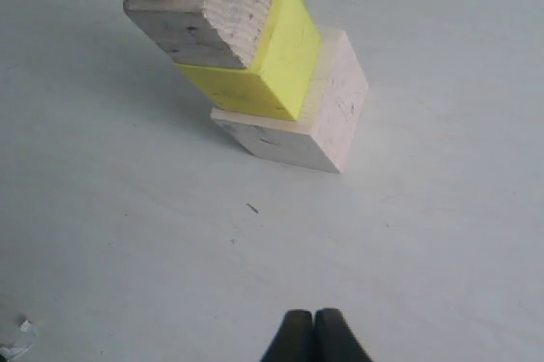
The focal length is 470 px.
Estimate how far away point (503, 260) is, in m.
0.323
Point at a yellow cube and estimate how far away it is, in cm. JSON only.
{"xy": [269, 89], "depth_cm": 27.7}
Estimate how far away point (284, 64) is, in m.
0.284
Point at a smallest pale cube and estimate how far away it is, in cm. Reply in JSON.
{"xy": [314, 142], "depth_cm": 32.2}
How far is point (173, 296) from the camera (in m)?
0.406
